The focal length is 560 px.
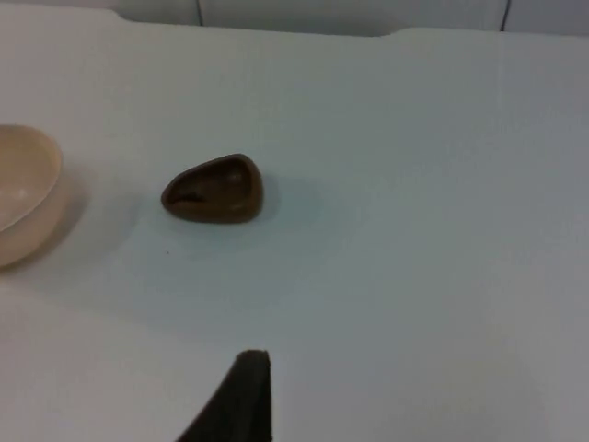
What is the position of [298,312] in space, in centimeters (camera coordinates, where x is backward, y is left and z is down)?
(-45.4, -0.4, 6.1)

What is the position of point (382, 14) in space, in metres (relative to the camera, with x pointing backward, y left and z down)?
(-0.726, -0.114, -0.286)

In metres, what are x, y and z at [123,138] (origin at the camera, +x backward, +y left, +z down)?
(-0.610, 0.184, -0.107)

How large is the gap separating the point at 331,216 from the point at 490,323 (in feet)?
0.547

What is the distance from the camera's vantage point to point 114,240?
516 mm

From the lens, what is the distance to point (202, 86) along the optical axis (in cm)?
66.6

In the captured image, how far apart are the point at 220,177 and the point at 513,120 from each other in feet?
1.026

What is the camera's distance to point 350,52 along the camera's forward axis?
2.279 feet

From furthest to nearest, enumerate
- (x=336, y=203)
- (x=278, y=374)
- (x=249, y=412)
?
(x=336, y=203) > (x=278, y=374) > (x=249, y=412)

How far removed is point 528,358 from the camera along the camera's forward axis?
416mm

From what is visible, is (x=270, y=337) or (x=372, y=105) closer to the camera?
(x=270, y=337)

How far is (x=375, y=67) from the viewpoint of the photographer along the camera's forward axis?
670 millimetres

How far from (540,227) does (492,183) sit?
0.064 meters

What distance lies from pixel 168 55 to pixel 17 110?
0.624 ft

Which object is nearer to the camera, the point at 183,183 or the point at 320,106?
the point at 183,183

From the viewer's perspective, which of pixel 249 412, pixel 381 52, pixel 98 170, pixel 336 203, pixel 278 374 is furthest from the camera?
pixel 381 52

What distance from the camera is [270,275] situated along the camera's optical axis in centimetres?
47.9

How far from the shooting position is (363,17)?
735 millimetres

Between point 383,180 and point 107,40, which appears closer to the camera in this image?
point 383,180

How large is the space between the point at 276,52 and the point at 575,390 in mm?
505

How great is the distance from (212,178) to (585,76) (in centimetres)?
43.4

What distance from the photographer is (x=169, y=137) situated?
0.608m

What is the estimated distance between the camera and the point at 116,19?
30.64 inches
